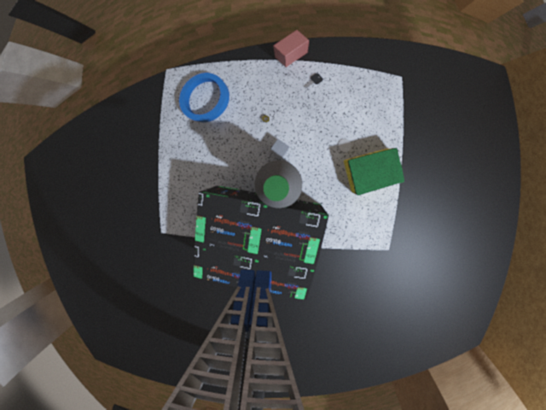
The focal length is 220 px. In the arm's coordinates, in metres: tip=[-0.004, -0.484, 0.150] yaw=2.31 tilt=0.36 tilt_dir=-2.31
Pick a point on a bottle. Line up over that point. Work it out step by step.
Bottle: at (278, 184)
Spot straight below the gripper: (276, 209)
Offset right in the image: about 0.006 m
Offset up in the image: about 0.044 m
Image right, in the arm's axes = (cos(yaw), sin(yaw)) = (cos(2.31), sin(2.31)) = (-0.674, 0.739)
Image up, in the arm's axes = (-sin(yaw), cos(yaw)) = (-0.739, -0.674)
Move = offset right * image right + offset up * image up = 0.006 * (-0.674, 0.739) + 0.044 * (-0.739, -0.674) = (-0.037, -0.025) m
New position = tip + move = (-0.004, -0.484) + (-0.037, -0.025) = (-0.041, -0.509) m
Length of the move = sqrt((-0.037)^2 + (-0.025)^2) = 0.045 m
Already lined up (within 0.02 m)? 0.045 >= 0.02, so no
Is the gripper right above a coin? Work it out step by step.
Coin: at (345, 145)
Spot straight below the gripper: (276, 209)
Offset right in the image: about 0.123 m
Offset up in the image: about 0.106 m
Image right, in the arm's axes = (cos(yaw), sin(yaw)) = (cos(2.31), sin(2.31)) = (-0.674, 0.739)
Image up, in the arm's axes = (-sin(yaw), cos(yaw)) = (-0.739, -0.674)
Move = offset right * image right + offset up * image up = 0.123 * (-0.674, 0.739) + 0.106 * (-0.739, -0.674) = (-0.161, 0.019) m
New position = tip + move = (-0.004, -0.484) + (-0.161, 0.019) = (-0.165, -0.465) m
Length of the move = sqrt((-0.161)^2 + 0.019^2) = 0.162 m
Lined up (within 0.02 m)? 0.162 >= 0.02, so no
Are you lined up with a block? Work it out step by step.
Block: at (280, 148)
Spot straight below the gripper: (276, 209)
Offset right in the image: about 0.001 m
Offset up in the image: about 0.094 m
Image right, in the arm's axes = (cos(yaw), sin(yaw)) = (cos(2.31), sin(2.31)) = (-0.674, 0.739)
Image up, in the arm's axes = (-sin(yaw), cos(yaw)) = (-0.739, -0.674)
Move = offset right * image right + offset up * image up = 0.001 * (-0.674, 0.739) + 0.094 * (-0.739, -0.674) = (-0.070, -0.063) m
New position = tip + move = (-0.004, -0.484) + (-0.070, -0.063) = (-0.074, -0.547) m
Length of the move = sqrt((-0.070)^2 + (-0.063)^2) = 0.094 m
Lined up (within 0.02 m)? 0.094 >= 0.02, so no
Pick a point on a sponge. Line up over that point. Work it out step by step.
Sponge: at (374, 171)
Spot straight below the gripper: (276, 209)
Offset right in the image: about 0.169 m
Offset up in the image: about 0.062 m
Image right, in the arm's axes = (cos(yaw), sin(yaw)) = (cos(2.31), sin(2.31)) = (-0.674, 0.739)
Image up, in the arm's axes = (-sin(yaw), cos(yaw)) = (-0.739, -0.674)
Move = offset right * image right + offset up * image up = 0.169 * (-0.674, 0.739) + 0.062 * (-0.739, -0.674) = (-0.160, 0.083) m
New position = tip + move = (-0.004, -0.484) + (-0.160, 0.083) = (-0.164, -0.401) m
Length of the move = sqrt((-0.160)^2 + 0.083^2) = 0.180 m
Already lined up (within 0.02 m)? 0.180 >= 0.02, so no
